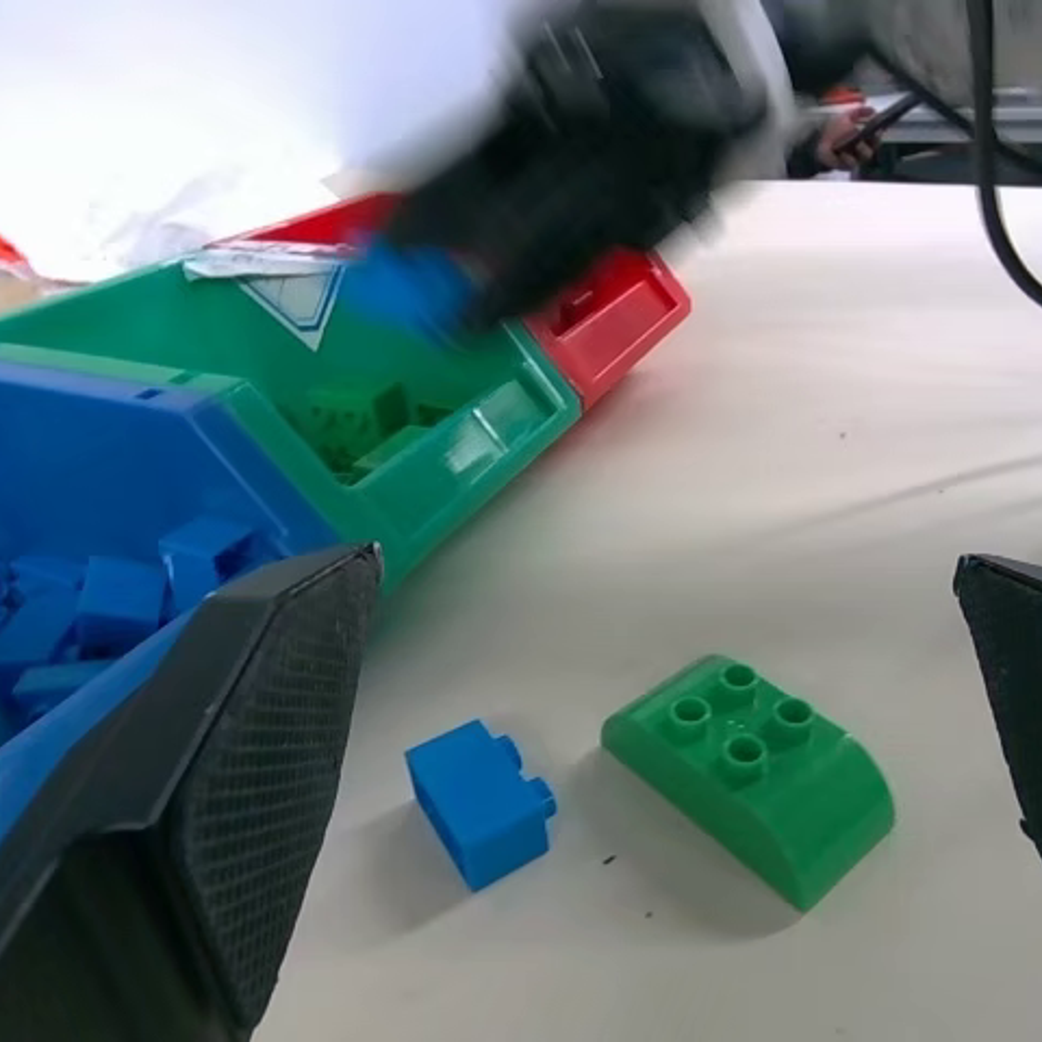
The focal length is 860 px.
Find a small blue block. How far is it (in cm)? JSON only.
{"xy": [487, 812], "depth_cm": 17.4}
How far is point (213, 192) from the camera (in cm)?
62.6
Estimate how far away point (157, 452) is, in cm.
20.8
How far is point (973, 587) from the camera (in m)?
0.10
